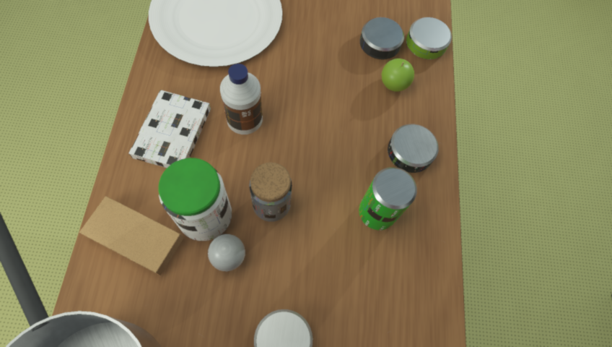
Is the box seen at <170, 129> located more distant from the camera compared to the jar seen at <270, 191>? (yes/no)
Yes

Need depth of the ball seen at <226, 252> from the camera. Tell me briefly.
Its depth is about 633 mm.

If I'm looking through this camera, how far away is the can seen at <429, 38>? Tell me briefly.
Roughly 843 mm.

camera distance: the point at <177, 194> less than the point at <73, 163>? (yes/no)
Yes

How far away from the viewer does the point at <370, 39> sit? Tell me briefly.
Depth: 833 mm.

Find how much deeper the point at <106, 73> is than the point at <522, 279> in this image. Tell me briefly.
That's about 231 mm.

